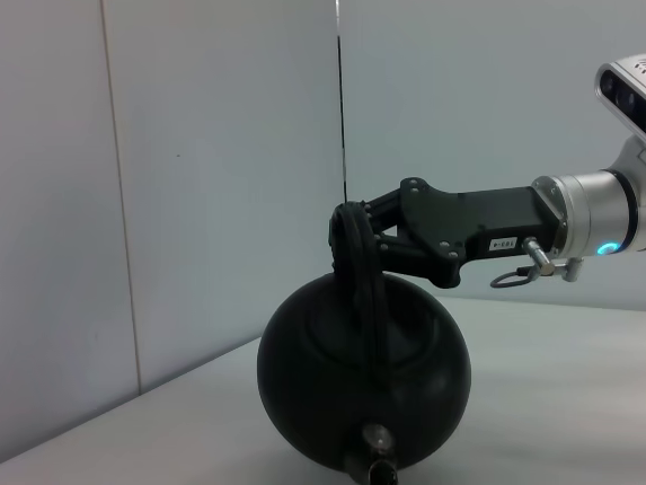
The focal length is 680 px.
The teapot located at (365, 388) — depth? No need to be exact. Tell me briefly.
35 cm.
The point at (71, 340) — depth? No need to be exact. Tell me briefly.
56 cm.
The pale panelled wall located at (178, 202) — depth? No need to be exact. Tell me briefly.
66 cm.
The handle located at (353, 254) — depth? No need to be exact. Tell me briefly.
37 cm.
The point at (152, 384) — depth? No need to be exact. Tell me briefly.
64 cm.
